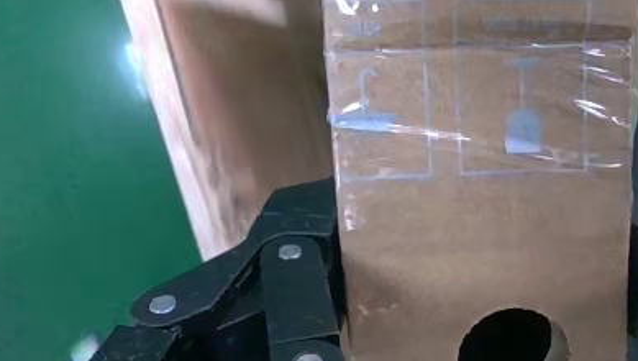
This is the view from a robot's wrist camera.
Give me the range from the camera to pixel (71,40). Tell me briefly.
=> Roughly 0.621 metres.
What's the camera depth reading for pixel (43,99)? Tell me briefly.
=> It's about 0.633 metres away.
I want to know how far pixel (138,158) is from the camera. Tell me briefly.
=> Estimated at 0.610 metres.
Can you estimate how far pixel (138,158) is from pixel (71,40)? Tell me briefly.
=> I get 0.115 metres.
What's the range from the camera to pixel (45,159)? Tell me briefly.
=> I'd say 0.637 metres.
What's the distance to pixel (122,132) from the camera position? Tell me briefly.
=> Its depth is about 0.613 metres.
